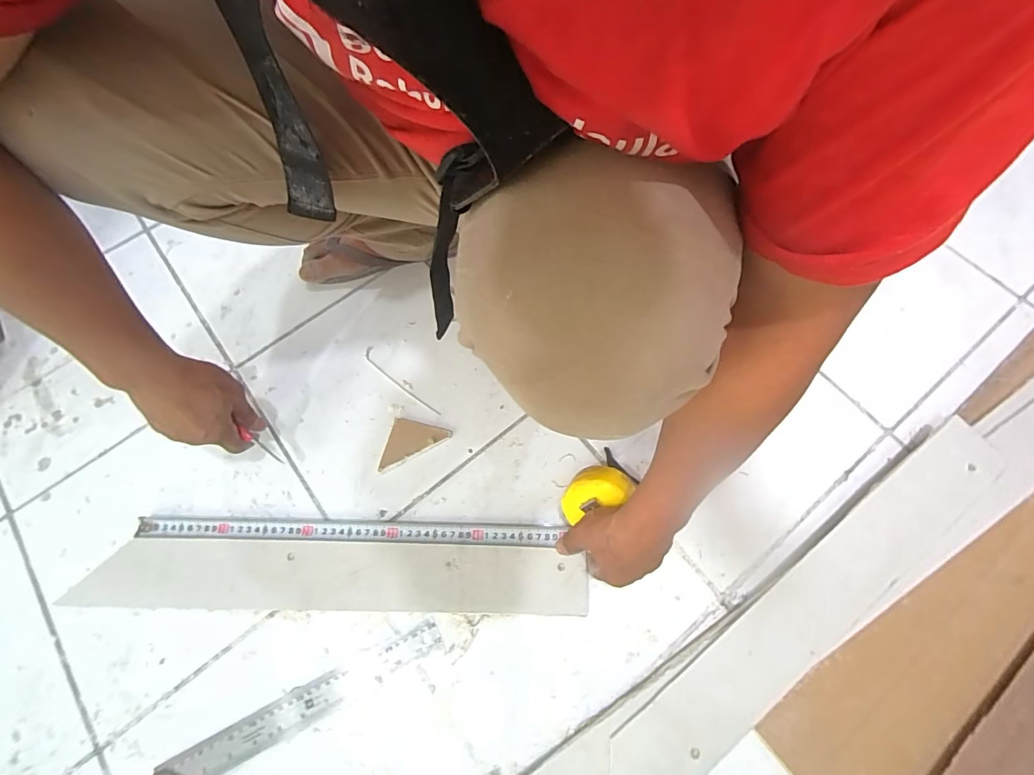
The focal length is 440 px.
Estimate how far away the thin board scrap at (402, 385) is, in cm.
58.1
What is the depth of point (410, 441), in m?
0.538
